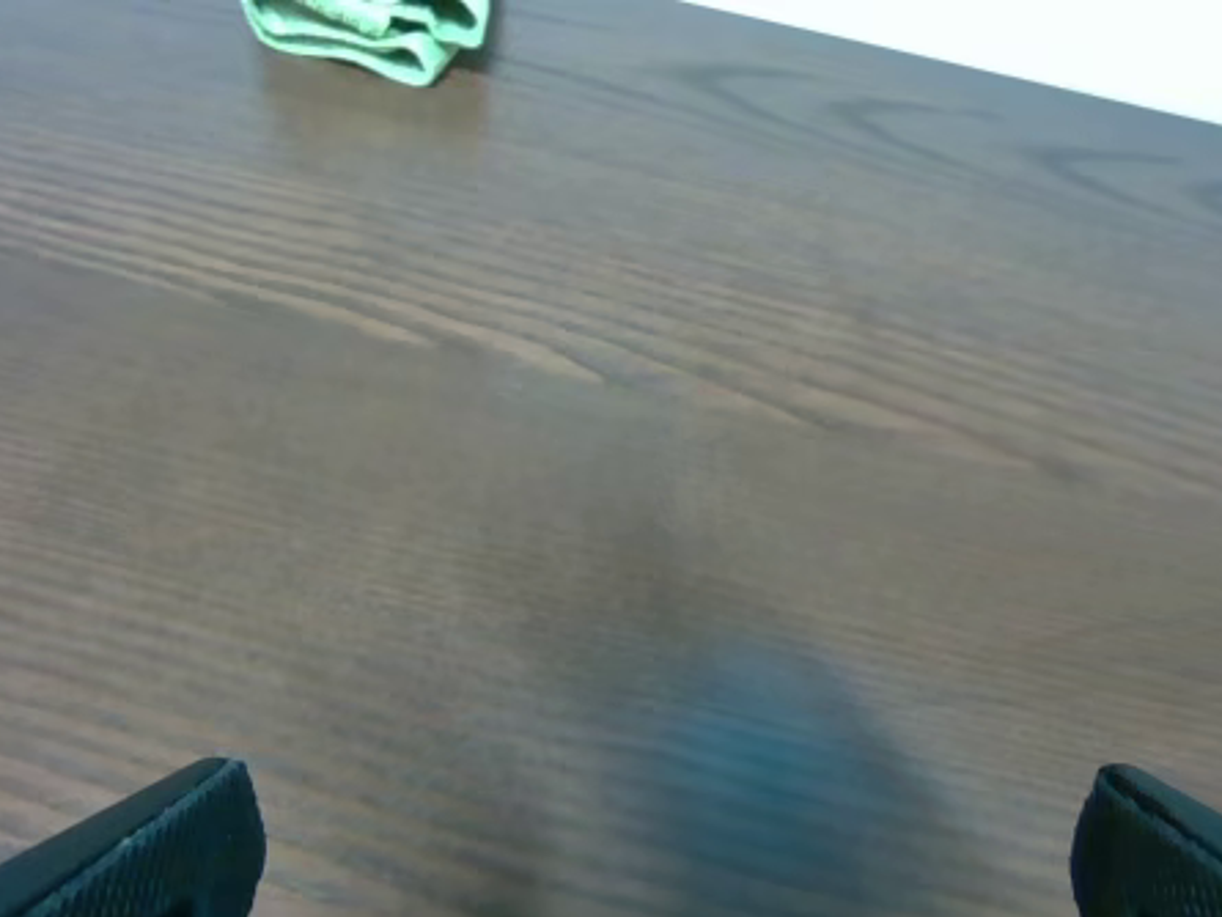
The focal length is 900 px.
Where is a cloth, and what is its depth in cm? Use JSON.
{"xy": [399, 39], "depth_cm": 41.6}
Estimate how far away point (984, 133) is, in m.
0.49
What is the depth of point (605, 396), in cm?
30.7
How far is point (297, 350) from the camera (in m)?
0.30
